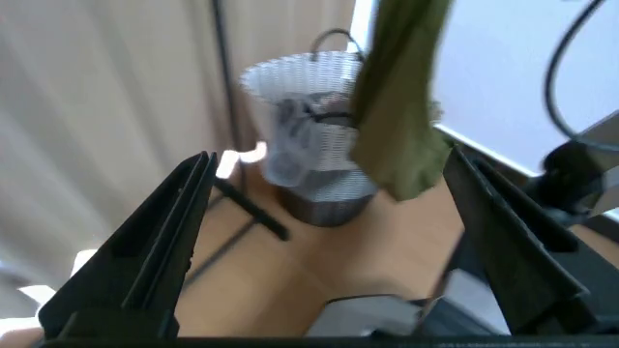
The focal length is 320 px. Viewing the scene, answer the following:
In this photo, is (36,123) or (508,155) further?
(508,155)

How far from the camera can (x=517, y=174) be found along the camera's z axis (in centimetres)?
125.3

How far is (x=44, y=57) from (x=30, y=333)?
0.72 meters

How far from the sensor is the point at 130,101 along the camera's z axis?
74.8 cm

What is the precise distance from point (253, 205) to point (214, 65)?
465mm

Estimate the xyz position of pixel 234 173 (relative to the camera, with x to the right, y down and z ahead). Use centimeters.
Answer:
(-26.7, 0.8, 118.3)

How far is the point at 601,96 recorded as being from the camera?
976mm

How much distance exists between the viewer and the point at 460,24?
1.10m

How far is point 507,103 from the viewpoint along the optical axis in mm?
1145

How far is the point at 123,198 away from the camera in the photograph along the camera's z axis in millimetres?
880

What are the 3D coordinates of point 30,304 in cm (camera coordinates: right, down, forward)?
(-71.2, 34.9, 80.4)

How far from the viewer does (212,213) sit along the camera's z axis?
3.518ft

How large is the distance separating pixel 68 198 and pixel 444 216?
3.844ft

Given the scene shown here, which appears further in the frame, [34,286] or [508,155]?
[508,155]

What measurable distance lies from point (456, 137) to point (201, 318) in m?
1.18

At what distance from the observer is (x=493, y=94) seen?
1.16 metres

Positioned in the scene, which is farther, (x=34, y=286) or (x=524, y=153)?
(x=524, y=153)

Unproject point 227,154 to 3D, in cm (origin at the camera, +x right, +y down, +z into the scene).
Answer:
(-29.1, -6.4, 117.6)

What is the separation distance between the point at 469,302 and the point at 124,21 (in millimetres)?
804

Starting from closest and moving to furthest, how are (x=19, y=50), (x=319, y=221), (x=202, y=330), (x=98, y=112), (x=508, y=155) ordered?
(x=19, y=50) → (x=98, y=112) → (x=202, y=330) → (x=319, y=221) → (x=508, y=155)

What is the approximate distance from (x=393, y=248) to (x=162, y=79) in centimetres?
87.1

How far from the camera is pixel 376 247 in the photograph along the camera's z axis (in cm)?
106.0

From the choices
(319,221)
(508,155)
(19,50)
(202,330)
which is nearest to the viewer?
(19,50)
